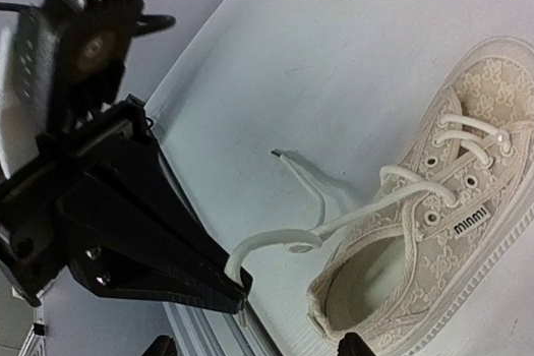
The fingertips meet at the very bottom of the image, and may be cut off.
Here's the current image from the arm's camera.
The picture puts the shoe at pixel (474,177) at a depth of 170 millimeters.
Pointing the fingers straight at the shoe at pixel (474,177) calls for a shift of 119 millimeters right and 9 millimeters up.
